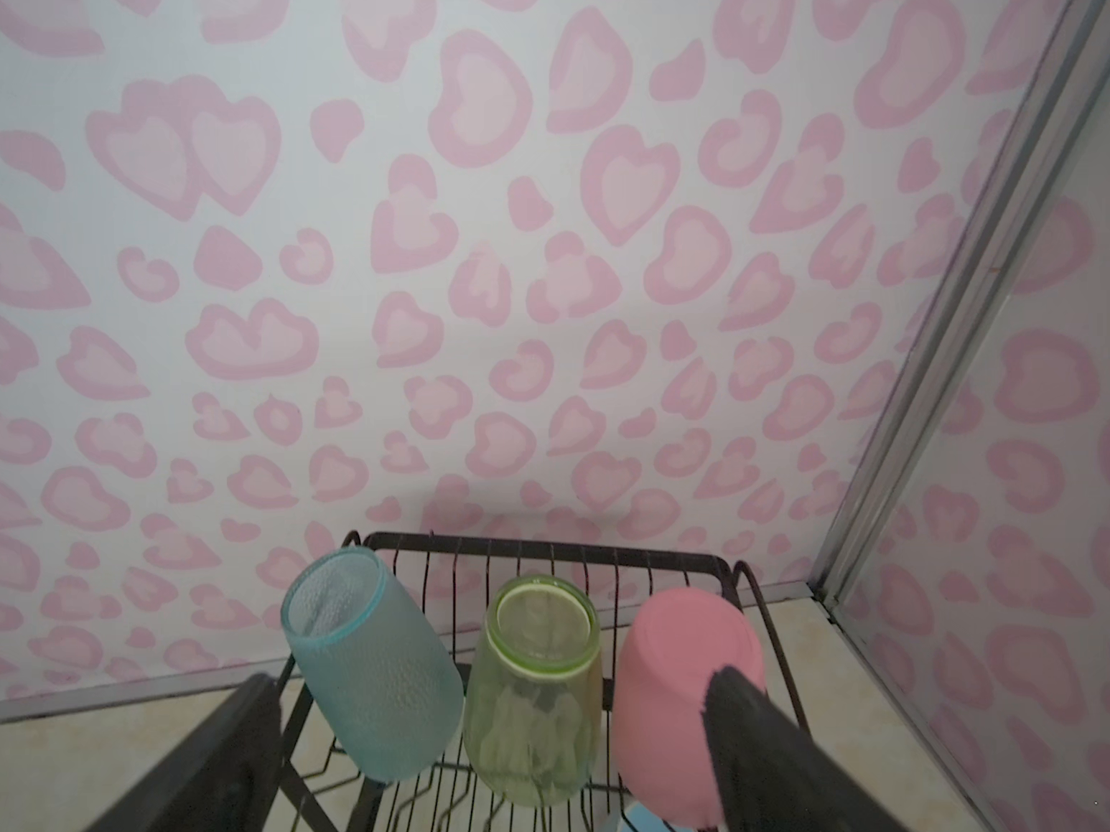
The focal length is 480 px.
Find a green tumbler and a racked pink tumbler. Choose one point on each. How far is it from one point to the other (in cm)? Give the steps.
Green tumbler: pixel (531, 711), depth ≈ 24.5 cm
Racked pink tumbler: pixel (689, 635), depth ≈ 23.7 cm
Difference across the image ≈ 8.6 cm
Depth difference = 24.5 - 23.7 = 0.8 cm
Distance = √(difference across the image² + depth difference²) = √(8.6² + 0.8²) = 8.6 cm
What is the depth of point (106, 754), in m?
0.50
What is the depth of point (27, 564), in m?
0.47
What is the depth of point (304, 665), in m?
0.25
